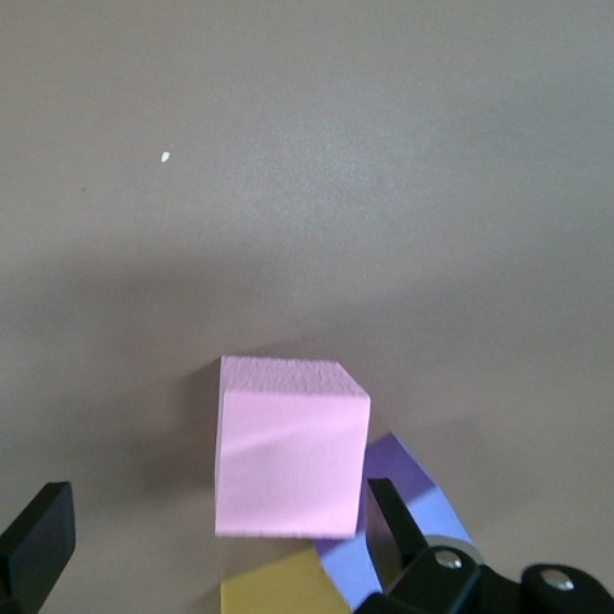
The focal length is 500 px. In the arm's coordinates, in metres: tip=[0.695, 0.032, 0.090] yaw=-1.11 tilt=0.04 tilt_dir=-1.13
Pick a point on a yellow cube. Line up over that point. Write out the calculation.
Yellow cube: pixel (275, 595)
Where the gripper would land: (221, 446)
Error right in the picture ≈ 0.024 m
Error up in the picture ≈ -0.093 m
Picture right, in the arm's axes = (cos(yaw), sin(yaw)) = (cos(-1.11), sin(-1.11)) = (0.445, -0.896)
Picture up, in the arm's axes = (-sin(yaw), cos(yaw)) = (0.896, 0.445)
Move = error right × picture right + error up × picture up = 0.024 × (0.445, -0.896) + (-0.093) × (0.896, 0.445) = (-0.073, -0.063) m
Target = tip + move = (0.695, 0.032) + (-0.073, -0.063) = (0.622, -0.031) m
Length of the move = √((-0.073)² + (-0.063)²) = 0.096 m
Already lined up (within 0.02 m)? 0.096 ≥ 0.02, so no
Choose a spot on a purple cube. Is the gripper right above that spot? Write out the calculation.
Purple cube: pixel (435, 511)
Where the gripper would land: (221, 446)
Error right in the picture ≈ 0.091 m
Error up in the picture ≈ -0.034 m
Picture right, in the arm's axes = (cos(yaw), sin(yaw)) = (cos(-1.11), sin(-1.11)) = (0.445, -0.896)
Picture up, in the arm's axes = (-sin(yaw), cos(yaw)) = (0.896, 0.445)
Move = error right × picture right + error up × picture up = 0.091 × (0.445, -0.896) + (-0.034) × (0.896, 0.445) = (0.010, -0.097) m
Target = tip + move = (0.695, 0.032) + (0.010, -0.097) = (0.705, -0.065) m
Length of the move = √(0.010² + (-0.097)²) = 0.098 m
Lined up (within 0.02 m)? 0.098 ≥ 0.02, so no
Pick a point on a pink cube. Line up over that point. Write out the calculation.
Pink cube: pixel (291, 445)
Where the gripper would land: (221, 446)
Error right in the picture ≈ 0.028 m
Error up in the picture ≈ 0.000 m
Picture right, in the arm's axes = (cos(yaw), sin(yaw)) = (cos(-1.11), sin(-1.11)) = (0.445, -0.896)
Picture up, in the arm's axes = (-sin(yaw), cos(yaw)) = (0.896, 0.445)
Move = error right × picture right + error up × picture up = 0.028 × (0.445, -0.896) + 0.000 × (0.896, 0.445) = (0.012, -0.025) m
Target = tip + move = (0.695, 0.032) + (0.012, -0.025) = (0.707, 0.007) m
Length of the move = √(0.012² + (-0.025)²) = 0.028 m
Already lined up (within 0.02 m)? 0.028 ≥ 0.02, so no
